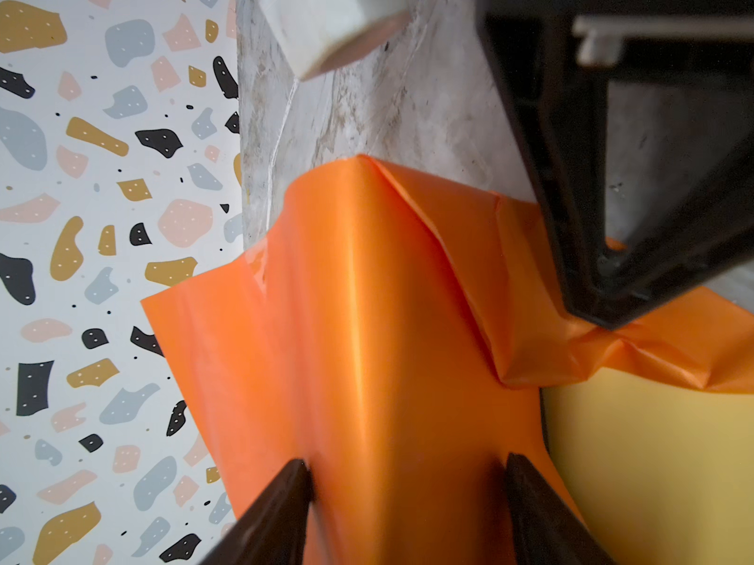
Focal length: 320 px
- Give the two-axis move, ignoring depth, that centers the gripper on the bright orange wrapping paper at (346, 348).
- Left 13 mm / up 50 mm.
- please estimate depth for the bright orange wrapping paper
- 64 mm.
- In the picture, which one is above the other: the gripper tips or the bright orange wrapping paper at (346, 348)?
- The bright orange wrapping paper at (346, 348).
